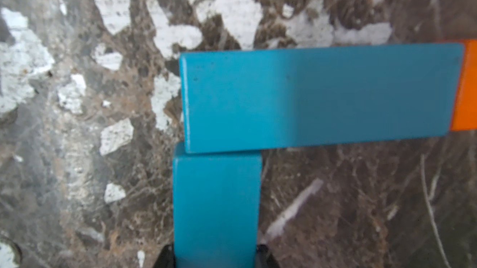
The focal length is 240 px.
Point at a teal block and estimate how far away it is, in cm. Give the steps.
Location: (214, 181)
Edges: (174, 239), (255, 243)
Size in pixels = sqrt((255 - 174)^2 + (243 - 239)^2) = 81 px
Real size: about 2.7 cm
Depth = focal length * real size / size in pixels = 240 * 2.7 / 81 = 8.0 cm
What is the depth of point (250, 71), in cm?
7.2
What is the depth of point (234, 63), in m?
0.071
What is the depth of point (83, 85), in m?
0.083
